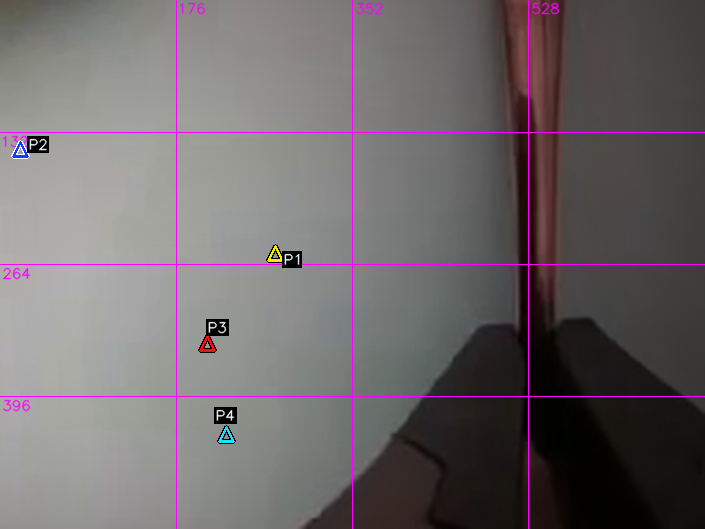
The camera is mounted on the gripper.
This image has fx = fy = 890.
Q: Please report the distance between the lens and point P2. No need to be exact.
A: Point P2 sits 11 centimetres from the camera.
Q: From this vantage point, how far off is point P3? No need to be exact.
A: Relative to the camera, point P3 sits at a depth of 11 centimetres.
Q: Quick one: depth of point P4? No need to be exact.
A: Point P4 has a depth from the camera of 11 centimetres.
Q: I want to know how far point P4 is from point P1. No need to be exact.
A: Between point P4 and point P1, the distance is 2 centimetres.
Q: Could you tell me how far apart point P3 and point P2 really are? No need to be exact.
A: A string stretched from point P3 to point P2 would measure 3 centimetres.
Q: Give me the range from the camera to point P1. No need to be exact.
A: Measured from the camera, point P1 is 11 centimetres away.
